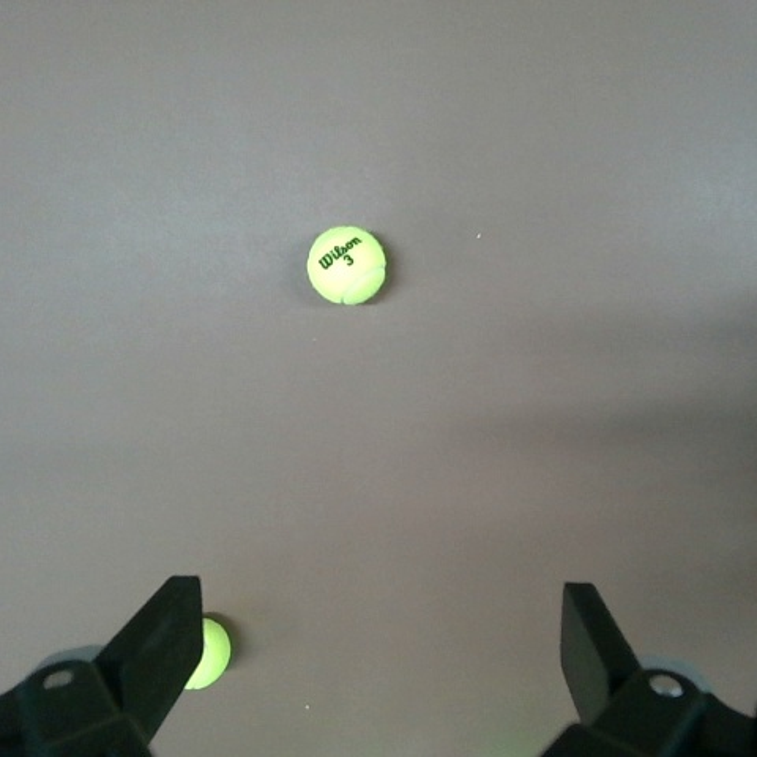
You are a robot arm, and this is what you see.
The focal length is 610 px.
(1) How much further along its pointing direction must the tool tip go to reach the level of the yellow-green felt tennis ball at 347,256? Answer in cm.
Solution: 36.3
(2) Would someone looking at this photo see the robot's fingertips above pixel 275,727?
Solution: yes
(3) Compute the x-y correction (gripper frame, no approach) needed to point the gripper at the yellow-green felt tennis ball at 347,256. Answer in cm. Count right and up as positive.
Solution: -5.2, 13.9
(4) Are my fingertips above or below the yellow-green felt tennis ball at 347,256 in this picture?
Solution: below
